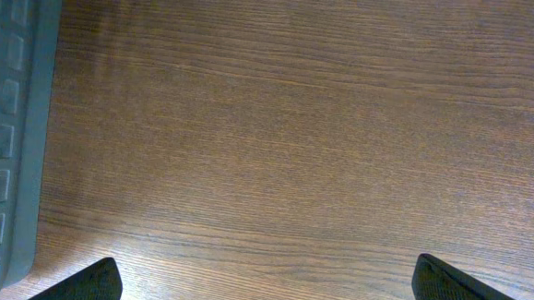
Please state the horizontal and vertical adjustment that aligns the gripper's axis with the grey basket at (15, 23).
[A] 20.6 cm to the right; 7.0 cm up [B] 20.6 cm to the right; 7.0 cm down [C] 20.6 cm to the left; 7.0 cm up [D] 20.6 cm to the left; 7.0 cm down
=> [C] 20.6 cm to the left; 7.0 cm up
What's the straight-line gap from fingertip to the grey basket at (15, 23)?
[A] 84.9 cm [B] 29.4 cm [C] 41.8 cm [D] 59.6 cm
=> [B] 29.4 cm
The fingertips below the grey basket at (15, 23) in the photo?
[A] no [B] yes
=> [B] yes
